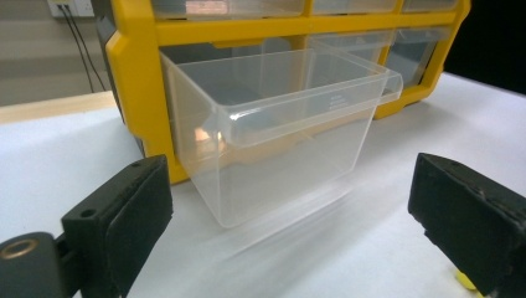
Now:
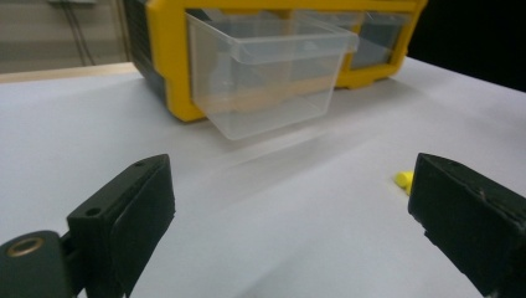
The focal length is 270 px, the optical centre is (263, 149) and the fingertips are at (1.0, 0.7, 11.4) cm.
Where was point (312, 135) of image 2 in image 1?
[334, 196]
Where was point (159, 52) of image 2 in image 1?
[127, 109]
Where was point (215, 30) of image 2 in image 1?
[196, 89]
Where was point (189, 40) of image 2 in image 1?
[167, 88]
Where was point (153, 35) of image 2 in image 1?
[118, 85]
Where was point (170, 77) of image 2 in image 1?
[146, 138]
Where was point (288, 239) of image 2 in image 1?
out of view
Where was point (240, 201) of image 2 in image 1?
out of view
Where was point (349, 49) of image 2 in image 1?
[386, 93]
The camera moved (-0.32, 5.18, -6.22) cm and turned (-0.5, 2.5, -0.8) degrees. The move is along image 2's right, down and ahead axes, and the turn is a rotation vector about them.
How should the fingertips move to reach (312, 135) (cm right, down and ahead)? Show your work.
Same point in image 1: (334, 196)
Lens distortion: small
Corrected for the turn = (334, 196) rotated by (0.5, -2.5, 0.8) degrees = (321, 194)
Shift in y = 194 - 135 = 59 px
Pixels from centre = 194 - 149 = 45 px
Depth = (focal length * move down - pixels from centre * move ahead) / shift = (270 * 5.18 - 45 * (-6.22)) / 59 = (1398.6 - (-279.9)) / 59 = 1678.5 / 59 = 28.4 cm
Right of the camera = (x - centre x) * depth / focal length = (312 - 263) * 28.4 / 270 = 5.2 cm
Down from the camera = (y - centre y) * depth / focal length = (135 - 149) * 28.4 / 270 = -1.5 cm
Offset = (right, down, depth) - fingertips = (5.2, -1.5, 28.4) - (1.0, 0.7, 11.4) = (4.2, -2.2, 17.0) cm
Would closing now pinch that exact spot? no
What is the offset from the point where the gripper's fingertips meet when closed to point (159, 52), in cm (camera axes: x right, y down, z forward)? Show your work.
Same point in image 1: (127, 109)
Lens distortion: small
Corrected for the turn = (127, 109) rotated by (0.5, -2.5, 0.8) degrees = (112, 104)
Shift in y = 104 - 52 = 52 px
Pixels from centre = 104 - 149 = -45 px
Depth = (focal length * move down - pixels from centre * move ahead) / shift = (270 * 5.18 - (-45) * (-6.22)) / 52 = (1398.6 - 279.9) / 52 = 1118.7 / 52 = 21.5 cm
Right of the camera = (x - centre x) * depth / focal length = (159 - 263) * 21.5 / 270 = -8.3 cm
Down from the camera = (y - centre y) * depth / focal length = (52 - 149) * 21.5 / 270 = -7.7 cm
Offset = (right, down, depth) - fingertips = (-8.3, -7.7, 21.5) - (1.0, 0.7, 11.4) = (-9.3, -8.4, 10.1) cm
Would closing now pinch that exact spot? no
